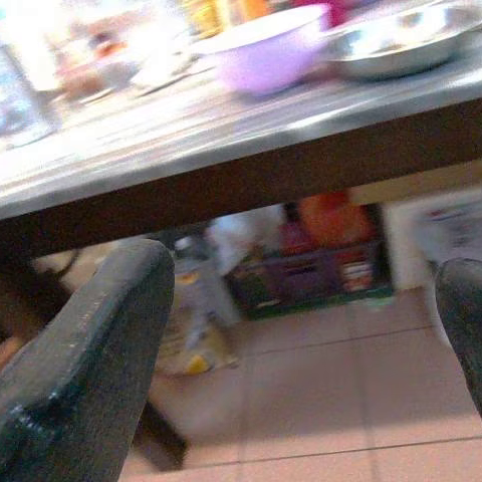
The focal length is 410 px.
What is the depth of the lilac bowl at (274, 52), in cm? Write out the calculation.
Actual size ≈ 12.1 cm
Edge pixels: (217, 73), (326, 34)
Apparent size = √((326 - 217)² + (73 - 34)²) = 116 px
Depth = focal length × actual size / apparent size = 410 × 12.1 / 116 = 42.8 cm
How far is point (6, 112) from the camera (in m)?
0.583
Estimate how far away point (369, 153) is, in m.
0.374
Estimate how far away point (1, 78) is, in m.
0.555
